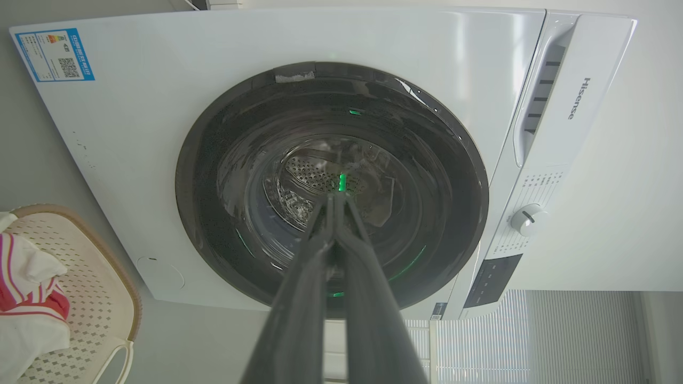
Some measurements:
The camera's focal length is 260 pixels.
Prompt: Say which is more distant from the camera: pixel (105, 232) or the blue corner sticker at (54, 54).
Response: Pixel (105, 232).

Prompt: Does the gap between the lens and pixel (102, 50) exceed 15 cm? True or false?
Response: True.

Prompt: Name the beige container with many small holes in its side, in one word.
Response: Basket

Prompt: Would you say pixel (149, 137) sits under 66 cm away from the camera? True or false?
Response: True.

Prompt: How far from the camera would you say the white front-loading washing machine at (160, 133) is?
Response: 39.9 cm.

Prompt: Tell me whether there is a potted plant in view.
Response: No, there is no potted plant in view.

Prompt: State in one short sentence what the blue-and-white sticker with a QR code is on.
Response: The sticker is on the front of the white washing machine.

